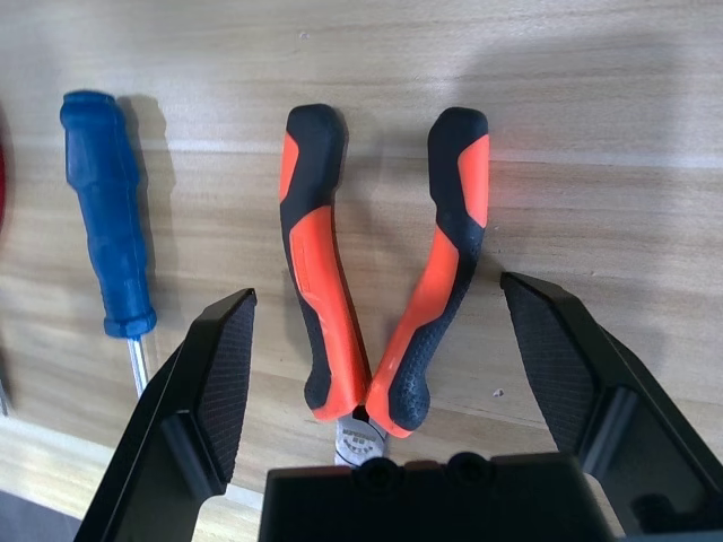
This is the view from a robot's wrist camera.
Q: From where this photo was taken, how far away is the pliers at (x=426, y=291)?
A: 130 millimetres
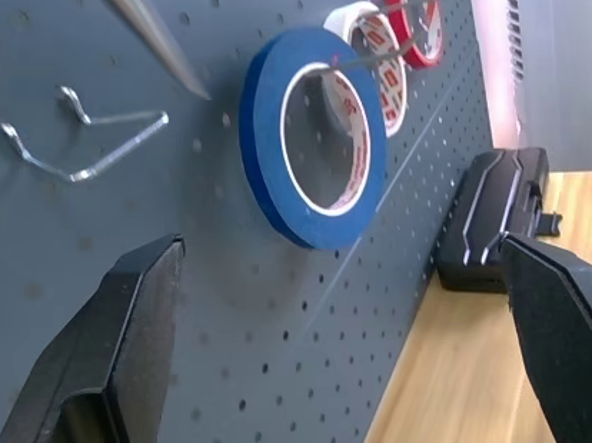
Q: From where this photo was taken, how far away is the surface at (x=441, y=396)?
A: 413 millimetres
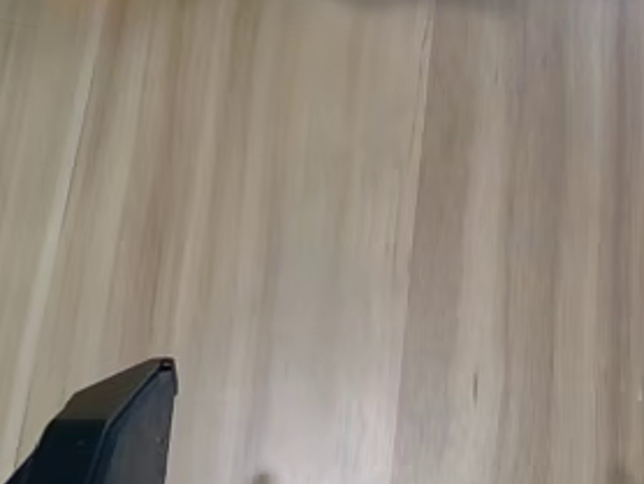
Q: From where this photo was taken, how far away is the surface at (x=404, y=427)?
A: 199 millimetres
